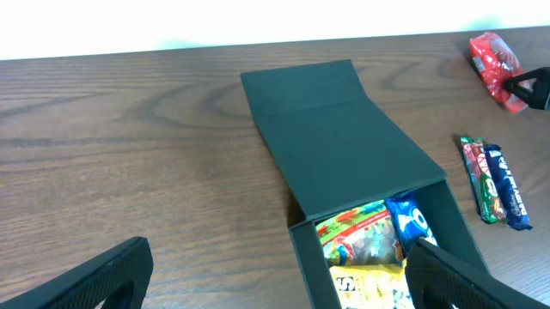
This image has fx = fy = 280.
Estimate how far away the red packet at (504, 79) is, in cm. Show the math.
True size ≈ 16.9 cm
Edges: (482, 34), (520, 110)
Size in the image = sqrt((520 - 482)^2 + (110 - 34)^2) = 85 px
Distance = focal length * true size / size in the image = 280 * 16.9 / 85 = 55.7 cm
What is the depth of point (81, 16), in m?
0.36
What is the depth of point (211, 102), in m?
0.40
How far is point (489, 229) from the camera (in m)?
0.44
